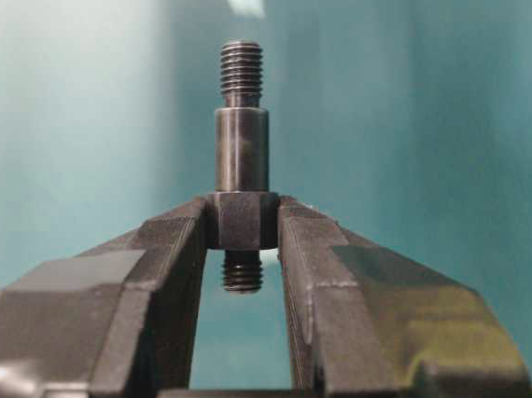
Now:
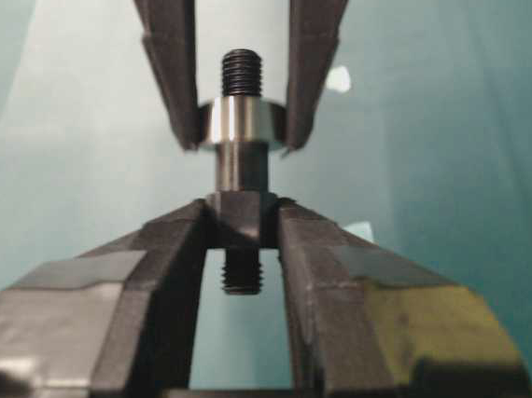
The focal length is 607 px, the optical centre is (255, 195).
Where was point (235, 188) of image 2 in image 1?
moved
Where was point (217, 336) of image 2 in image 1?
[116, 129]
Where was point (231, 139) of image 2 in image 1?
moved
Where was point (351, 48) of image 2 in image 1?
out of view
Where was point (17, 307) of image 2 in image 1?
on the gripper
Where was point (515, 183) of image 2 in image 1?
out of view
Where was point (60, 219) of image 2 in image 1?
out of view
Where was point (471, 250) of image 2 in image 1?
[390, 60]
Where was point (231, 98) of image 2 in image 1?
moved
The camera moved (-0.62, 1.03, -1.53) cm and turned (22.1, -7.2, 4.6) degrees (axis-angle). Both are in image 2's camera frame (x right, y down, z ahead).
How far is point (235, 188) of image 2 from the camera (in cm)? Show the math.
Match in image 1: it moved, so can't triangulate
Depth by eye ≈ 15.8 cm
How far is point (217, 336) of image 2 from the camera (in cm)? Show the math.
Match in image 1: (116, 129)
Lens distortion: small
With the camera's turn undone = (116, 129) rotated by (-22.1, 7.2, -4.6) degrees = (196, 375)
Shift in y = 375 - 336 = 39 px
Pixels from centre = 375 - 195 = 180 px
Depth = (focal length * move down - pixels from centre * move ahead) / shift = (607 * 1.03 - 180 * (-1.53)) / 39 = (625.21 - (-275.4)) / 39 = 900.61 / 39 = 23.1 cm
